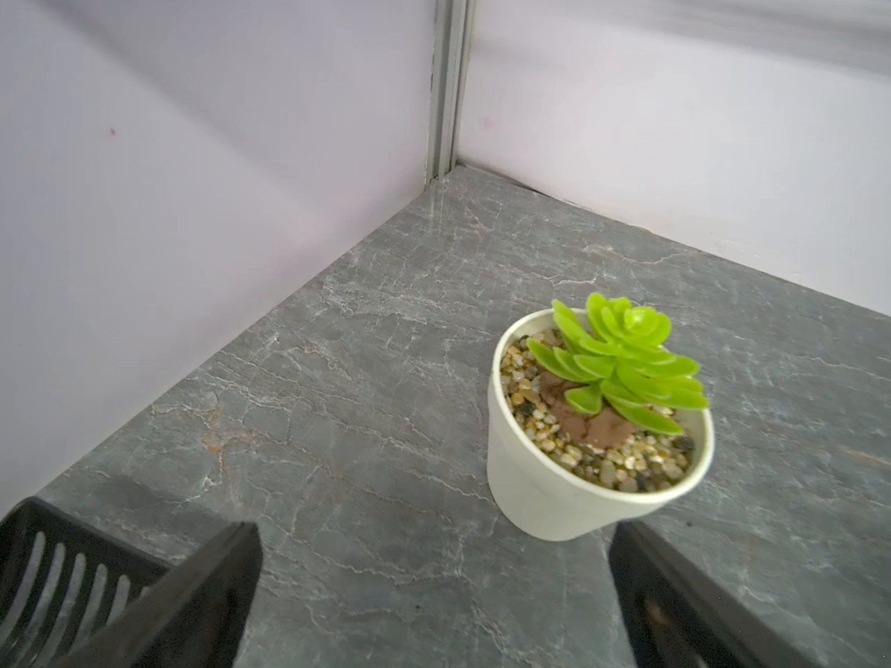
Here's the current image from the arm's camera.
* **forward gap from the jaw tips along the gripper's pointing direction to the black slotted pot at (x=34, y=578):** 1.4 in
* **range to the small white succulent pot at (x=583, y=469) from gripper tips:** 3.2 in
* **sideways alignment to the black slotted pot at (x=34, y=578):** left 6.7 in
